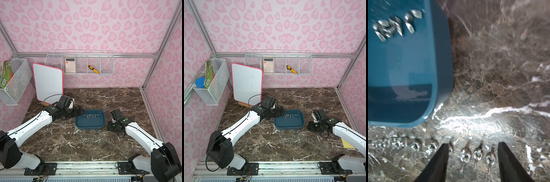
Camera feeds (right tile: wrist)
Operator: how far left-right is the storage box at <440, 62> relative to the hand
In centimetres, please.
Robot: left by 3
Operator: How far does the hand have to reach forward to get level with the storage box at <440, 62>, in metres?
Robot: 0.05
